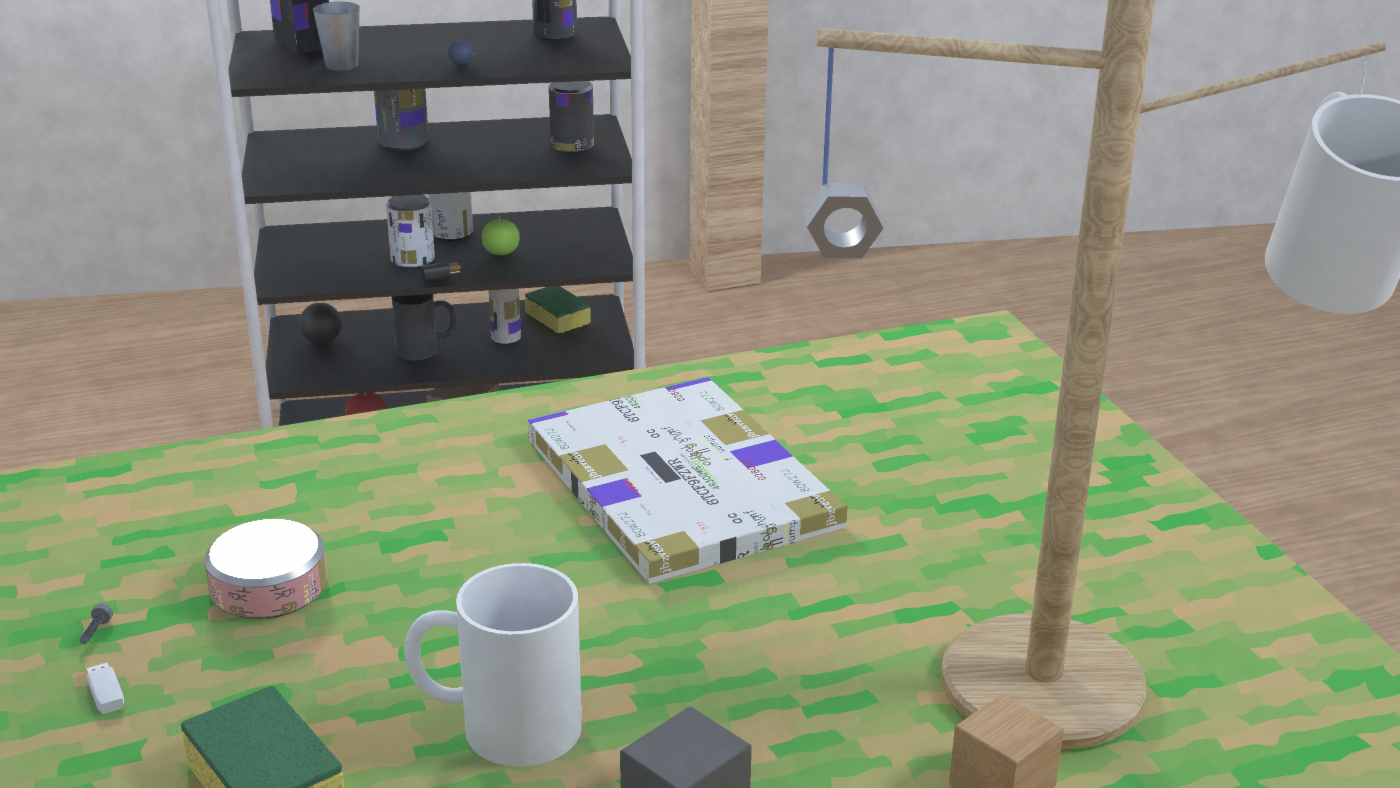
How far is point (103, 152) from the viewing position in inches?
140.57

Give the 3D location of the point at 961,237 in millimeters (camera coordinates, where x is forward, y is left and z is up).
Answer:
(3989, -591, 354)

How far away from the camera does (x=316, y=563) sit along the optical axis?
4.174ft

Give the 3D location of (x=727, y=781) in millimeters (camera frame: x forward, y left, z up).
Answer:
(1071, -17, -235)

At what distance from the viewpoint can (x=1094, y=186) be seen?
1019mm

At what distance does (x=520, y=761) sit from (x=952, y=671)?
0.298 meters

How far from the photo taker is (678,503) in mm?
1366

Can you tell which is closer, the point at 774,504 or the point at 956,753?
the point at 956,753

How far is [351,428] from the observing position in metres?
1.503

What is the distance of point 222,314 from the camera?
364.2 centimetres

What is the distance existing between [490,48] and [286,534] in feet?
5.669

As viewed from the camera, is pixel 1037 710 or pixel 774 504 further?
pixel 774 504

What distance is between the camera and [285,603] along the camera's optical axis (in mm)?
1260

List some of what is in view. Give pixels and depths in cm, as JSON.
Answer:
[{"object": "mug", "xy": [1342, 209], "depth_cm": 97.5}, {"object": "box", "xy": [684, 478], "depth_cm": 139.8}]

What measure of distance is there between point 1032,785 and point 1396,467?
7.580ft

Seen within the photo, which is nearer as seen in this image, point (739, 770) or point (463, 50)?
point (739, 770)

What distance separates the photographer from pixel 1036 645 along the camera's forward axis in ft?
3.866

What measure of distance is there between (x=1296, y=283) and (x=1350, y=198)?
0.072 m
